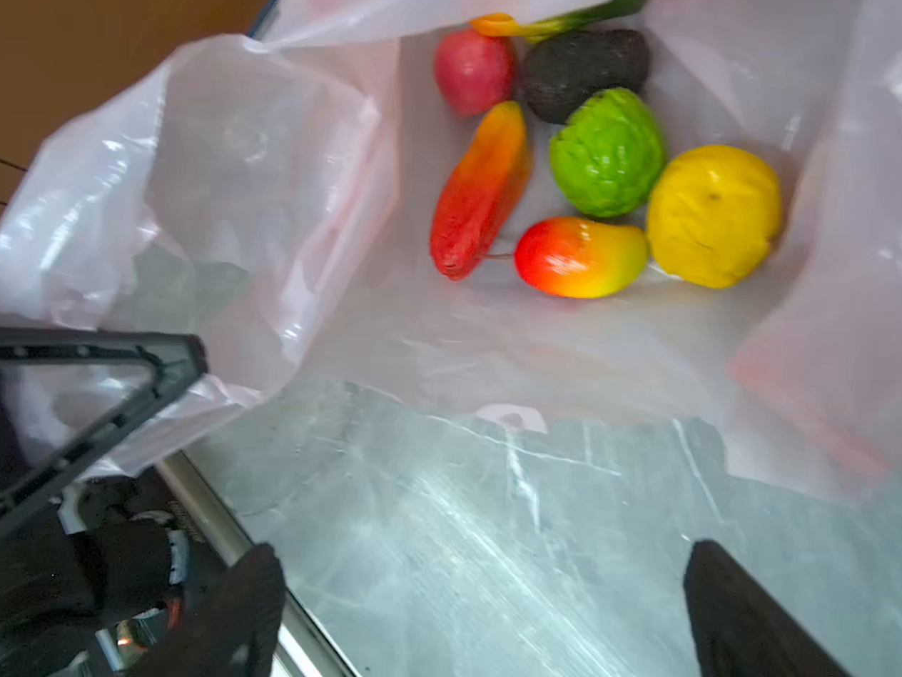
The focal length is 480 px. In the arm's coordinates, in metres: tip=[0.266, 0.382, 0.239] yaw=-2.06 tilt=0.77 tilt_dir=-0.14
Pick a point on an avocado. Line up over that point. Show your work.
Avocado: pixel (581, 63)
Spot straight below the gripper: (599, 467)
Offset right in the picture ≈ 0.008 m (measured in the arm's xy plane; from this camera angle, the point appears left of the landing spot)
Offset up in the picture ≈ 0.239 m
Picture right, in the arm's axes = (cos(yaw), sin(yaw)) = (cos(-2.06), sin(-2.06)) = (-0.470, -0.883)
Picture up, in the arm's axes = (-sin(yaw), cos(yaw)) = (0.883, -0.470)
Move = offset right × picture right + offset up × picture up = 0.008 × (-0.470, -0.883) + 0.239 × (0.883, -0.470) = (0.207, -0.119) m
Goal = tip + move = (0.266, 0.382) + (0.207, -0.119) = (0.473, 0.263) m
Distance to move = √(0.207² + (-0.119)²) = 0.239 m
Lined up already (within 0.02 m)? 0.239 ≥ 0.02, so no
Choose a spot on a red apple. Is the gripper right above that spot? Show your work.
Red apple: pixel (476, 63)
Spot straight below the gripper: (599, 467)
Offset right in the picture ≈ -0.063 m
Offset up in the picture ≈ 0.250 m
Picture right, in the arm's axes = (cos(yaw), sin(yaw)) = (cos(-2.06), sin(-2.06)) = (-0.470, -0.883)
Picture up, in the arm's axes = (-sin(yaw), cos(yaw)) = (0.883, -0.470)
Move = offset right × picture right + offset up × picture up = -0.063 × (-0.470, -0.883) + 0.250 × (0.883, -0.470) = (0.250, -0.062) m
Goal = tip + move = (0.266, 0.382) + (0.250, -0.062) = (0.516, 0.320) m
Distance to move = √(0.250² + (-0.062)²) = 0.258 m
Lined up (within 0.02 m)? 0.258 ≥ 0.02, so no
